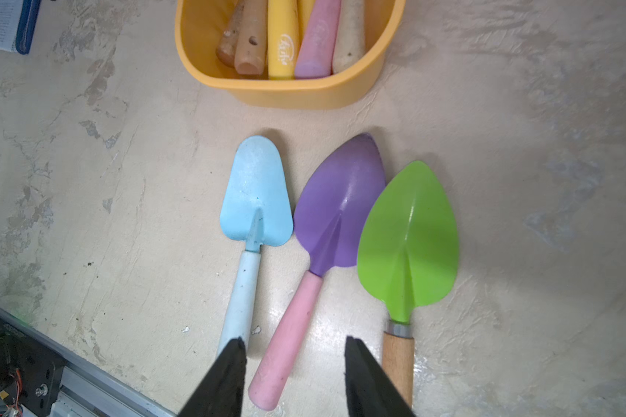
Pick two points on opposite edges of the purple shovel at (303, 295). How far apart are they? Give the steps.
Physical span ≈ 21.5 cm
Edges: (261, 408), (364, 133)
Span in the image = sqrt((364 - 261)^2 + (408 - 133)^2) = 294 px
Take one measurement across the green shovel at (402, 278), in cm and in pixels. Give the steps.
Physical span ≈ 7.0 cm
Edges: (357, 263), (446, 294)
Span in the image = sqrt((446 - 357)^2 + (294 - 263)^2) = 94 px
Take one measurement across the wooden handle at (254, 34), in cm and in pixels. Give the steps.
Physical span ≈ 2.2 cm
Edges: (238, 33), (266, 35)
Span in the image = sqrt((266 - 238)^2 + (35 - 33)^2) = 28 px
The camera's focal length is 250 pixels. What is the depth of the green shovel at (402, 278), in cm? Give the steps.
Distance = focal length * physical span / span in the image = 250 * 7.0 / 94 = 18.6 cm
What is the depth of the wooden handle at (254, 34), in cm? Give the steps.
Distance = focal length * physical span / span in the image = 250 * 2.2 / 28 = 19.6 cm
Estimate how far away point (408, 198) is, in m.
0.192
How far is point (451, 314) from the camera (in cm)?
19.1
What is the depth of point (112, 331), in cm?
29.3
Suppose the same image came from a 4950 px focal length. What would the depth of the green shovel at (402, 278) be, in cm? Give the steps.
Distance = focal length * physical span / span in the image = 4950 * 7.0 / 94 = 368.6 cm
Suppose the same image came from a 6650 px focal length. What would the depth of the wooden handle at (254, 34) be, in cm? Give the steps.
Distance = focal length * physical span / span in the image = 6650 * 2.2 / 28 = 522.5 cm
